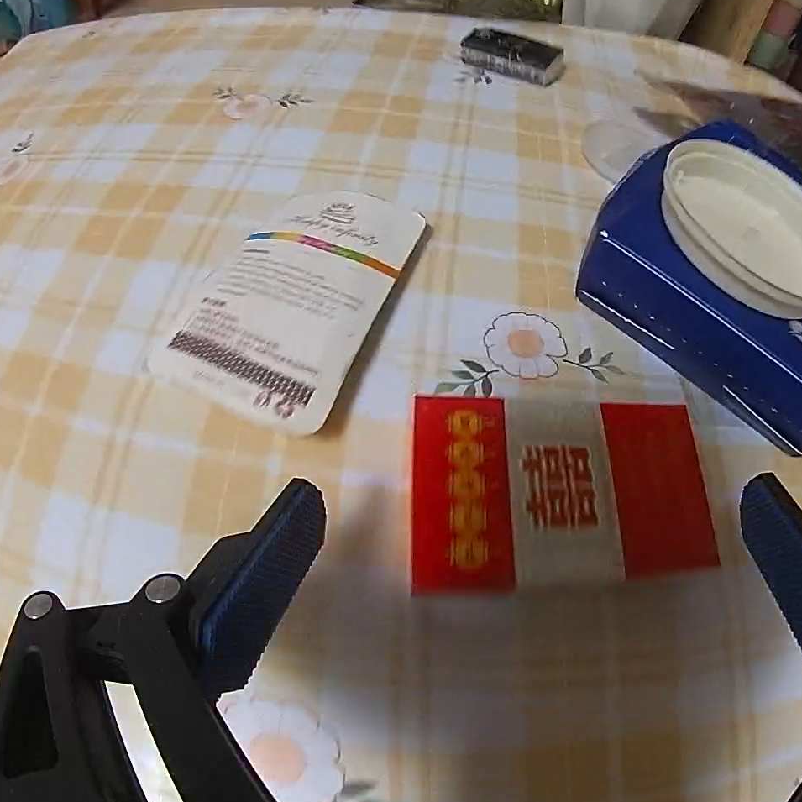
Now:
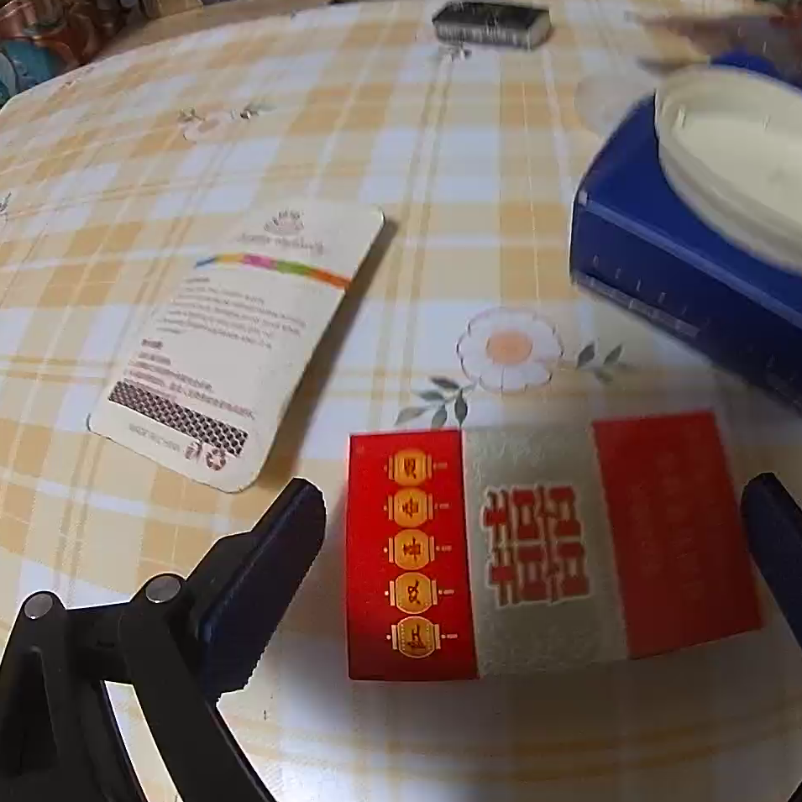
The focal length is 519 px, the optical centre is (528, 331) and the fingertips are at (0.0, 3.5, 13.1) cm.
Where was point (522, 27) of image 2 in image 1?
[541, 65]
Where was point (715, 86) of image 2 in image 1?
[709, 153]
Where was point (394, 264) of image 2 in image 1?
[430, 262]
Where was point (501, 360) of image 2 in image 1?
[519, 352]
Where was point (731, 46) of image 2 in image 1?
[722, 114]
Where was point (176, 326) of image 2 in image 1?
[239, 289]
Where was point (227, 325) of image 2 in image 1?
[291, 294]
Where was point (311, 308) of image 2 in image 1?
[367, 290]
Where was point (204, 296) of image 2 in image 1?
[265, 266]
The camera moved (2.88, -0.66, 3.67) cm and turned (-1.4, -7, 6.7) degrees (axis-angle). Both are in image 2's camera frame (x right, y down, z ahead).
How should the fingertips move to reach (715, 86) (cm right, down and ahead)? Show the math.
Same point in image 1: (709, 153)
Lens distortion: too large to triangulate
Estimated depth ≈ 15.3 cm
Right of the camera ≈ 6.3 cm
Down from the camera ≈ -8.3 cm
From the fingertips = (right, down, depth) − fingertips = (6.3, -8.3, 15.3) − (0.0, 3.5, 13.1) = (6.3, -11.8, 2.2) cm
Between the fingers? no
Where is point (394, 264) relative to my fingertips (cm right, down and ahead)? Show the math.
Same point in image 1: (430, 262)
Lens distortion: small
Corrected for the turn = (430, 262) rotated by (1.4, 7, -6.7) degrees = (486, 258)
Disparity in x = 486 − 394 = 92 px
Pixels from centre = 486 − 528 = -42 px
Depth = (focal length × move right − pixels from centre × move ahead) / disparity = (519 × 2.88 − (-42) × 3.67) / 92 = (1494.72 − (-154.14)) / 92 = 1648.86 / 92 = 17.9 cm
Right of the camera ≈ -4.8 cm
Down from the camera ≈ -2.4 cm
From the fingertips = (right, down, depth) − fingertips = (-4.8, -2.4, 17.9) − (0.0, 3.5, 13.1) = (-4.8, -5.9, 4.8) cm
Between the fingers? no
